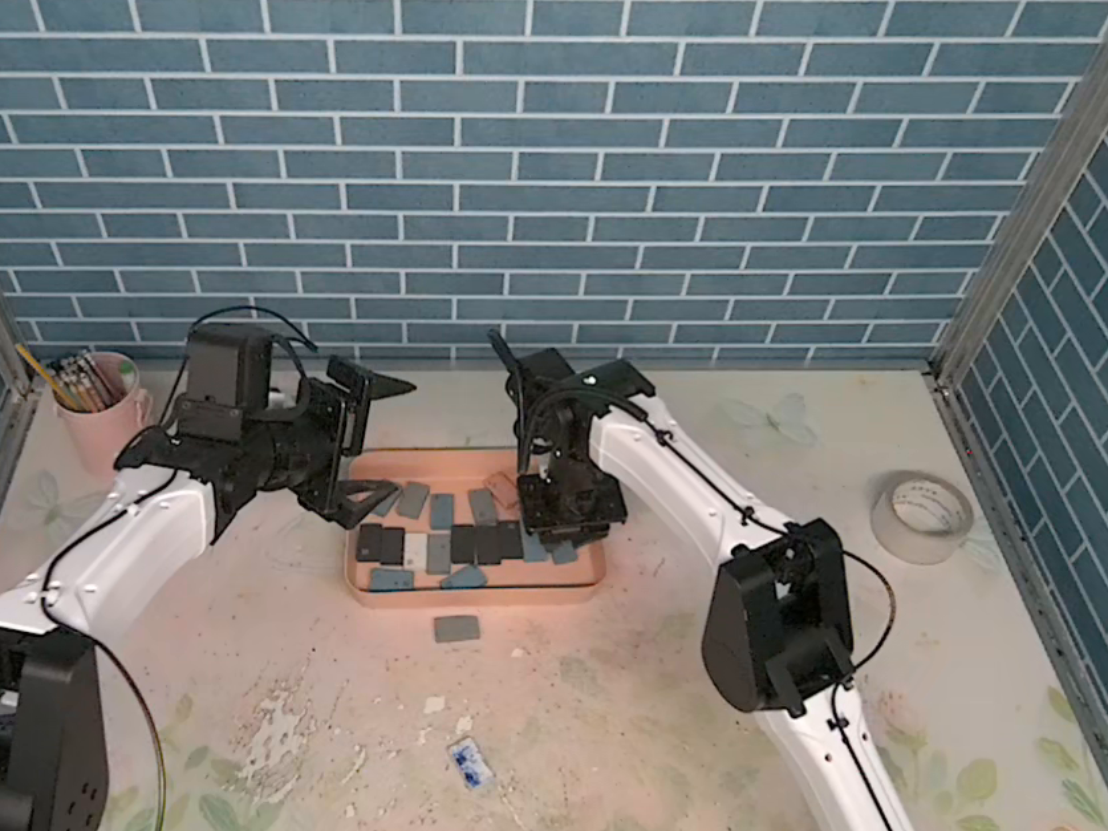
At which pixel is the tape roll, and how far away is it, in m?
(921, 519), 1.096 m
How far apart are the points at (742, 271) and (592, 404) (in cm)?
47.3
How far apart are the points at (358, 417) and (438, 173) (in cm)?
37.6
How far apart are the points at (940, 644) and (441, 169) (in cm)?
71.9
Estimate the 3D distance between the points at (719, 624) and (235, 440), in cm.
37.3
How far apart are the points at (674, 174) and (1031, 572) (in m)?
0.606
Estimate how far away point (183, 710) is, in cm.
94.3
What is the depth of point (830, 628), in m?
0.702
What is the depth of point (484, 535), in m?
1.052
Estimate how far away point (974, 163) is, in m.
1.053
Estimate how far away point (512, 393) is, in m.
0.922
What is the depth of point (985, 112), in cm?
101.0
